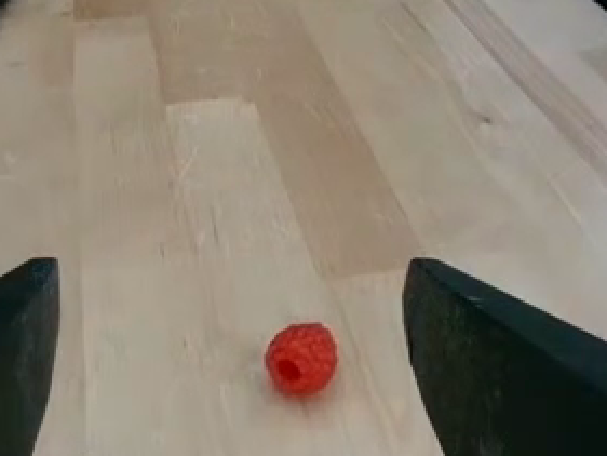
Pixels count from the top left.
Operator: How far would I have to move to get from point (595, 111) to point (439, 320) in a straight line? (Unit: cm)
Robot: 32.0cm
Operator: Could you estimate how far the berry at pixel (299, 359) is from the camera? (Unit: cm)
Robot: 23.9cm
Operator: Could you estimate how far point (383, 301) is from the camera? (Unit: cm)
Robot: 28.3cm
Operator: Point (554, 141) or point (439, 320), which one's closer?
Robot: point (439, 320)
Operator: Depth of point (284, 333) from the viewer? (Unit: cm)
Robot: 24.7cm
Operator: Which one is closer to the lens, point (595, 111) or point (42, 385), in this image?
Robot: point (42, 385)
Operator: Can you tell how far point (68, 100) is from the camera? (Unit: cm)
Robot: 36.1cm
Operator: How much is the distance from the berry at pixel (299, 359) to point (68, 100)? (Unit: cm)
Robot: 20.7cm
